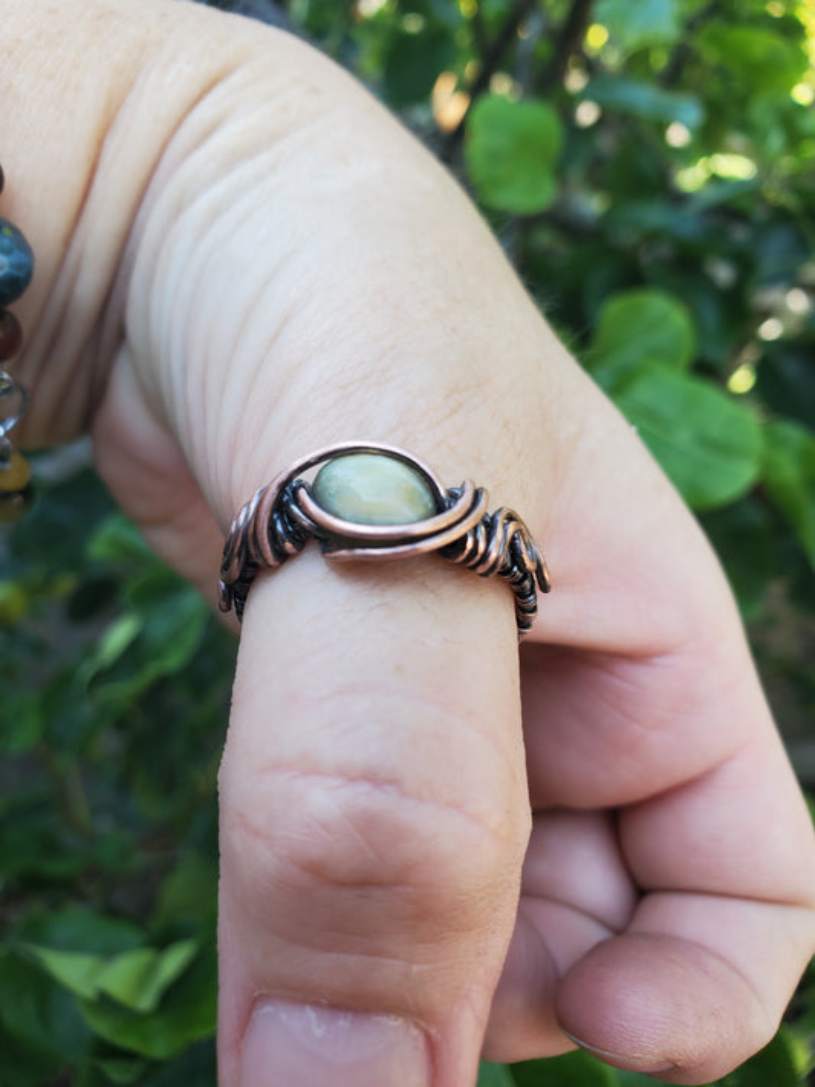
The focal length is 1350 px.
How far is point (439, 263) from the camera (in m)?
0.12
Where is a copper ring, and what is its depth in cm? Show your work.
Location: (378, 543)
Edges: (234, 522), (534, 543)
Span in the image = √((534 - 234)² + (543 - 522)²) = 301 px
Real span ≈ 2.2 cm
Distance from the camera = focal length · real span / span in the image = 1350 · 2.2 / 301 = 9.9 cm
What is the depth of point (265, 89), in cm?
12.6
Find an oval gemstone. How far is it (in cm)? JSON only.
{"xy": [373, 489], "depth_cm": 9.8}
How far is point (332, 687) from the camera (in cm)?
9.4
